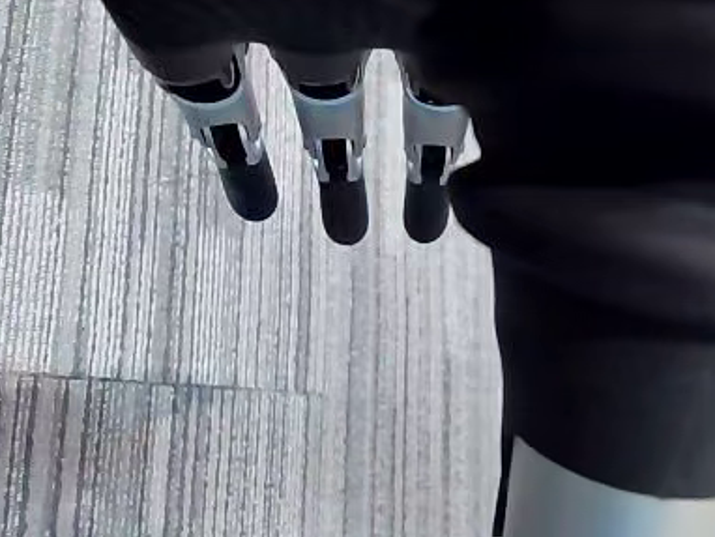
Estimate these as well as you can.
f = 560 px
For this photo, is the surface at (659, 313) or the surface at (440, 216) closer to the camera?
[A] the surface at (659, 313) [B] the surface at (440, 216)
A
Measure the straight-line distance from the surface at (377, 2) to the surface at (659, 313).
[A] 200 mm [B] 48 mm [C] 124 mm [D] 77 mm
B
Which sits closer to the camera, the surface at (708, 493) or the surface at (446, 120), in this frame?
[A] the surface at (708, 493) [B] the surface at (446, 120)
A
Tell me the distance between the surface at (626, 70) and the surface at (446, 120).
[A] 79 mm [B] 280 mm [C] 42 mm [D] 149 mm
A
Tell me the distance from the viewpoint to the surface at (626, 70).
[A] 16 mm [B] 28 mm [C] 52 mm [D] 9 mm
C
